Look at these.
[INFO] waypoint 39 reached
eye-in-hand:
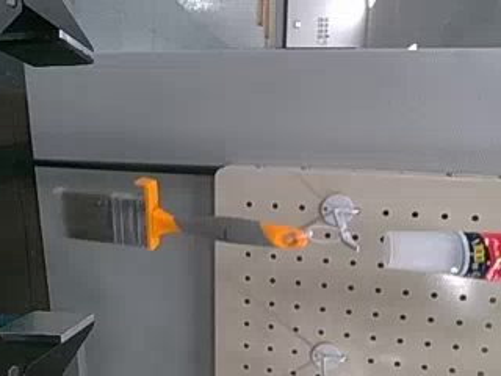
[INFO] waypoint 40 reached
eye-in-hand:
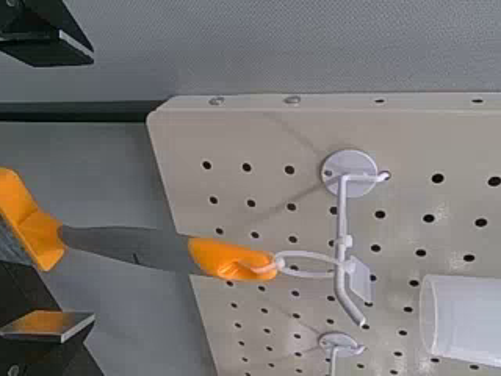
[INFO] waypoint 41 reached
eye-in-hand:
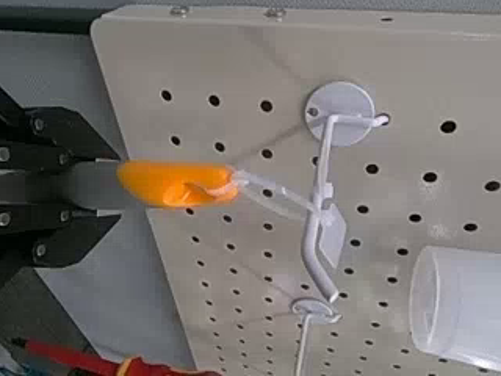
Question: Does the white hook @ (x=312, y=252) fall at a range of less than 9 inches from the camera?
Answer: Yes.

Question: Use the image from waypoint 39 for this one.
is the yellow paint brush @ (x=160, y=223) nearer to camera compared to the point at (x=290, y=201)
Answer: Yes.

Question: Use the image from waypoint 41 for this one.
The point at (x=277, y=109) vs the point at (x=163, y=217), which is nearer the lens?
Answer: The point at (x=277, y=109).

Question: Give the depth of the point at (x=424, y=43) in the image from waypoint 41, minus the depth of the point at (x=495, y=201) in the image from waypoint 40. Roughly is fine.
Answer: -2 inches.

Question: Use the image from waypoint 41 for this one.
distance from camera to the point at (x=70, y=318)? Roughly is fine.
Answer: Roughly 23 inches.

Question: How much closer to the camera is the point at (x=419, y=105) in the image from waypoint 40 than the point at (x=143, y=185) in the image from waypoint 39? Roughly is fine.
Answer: 5 inches.

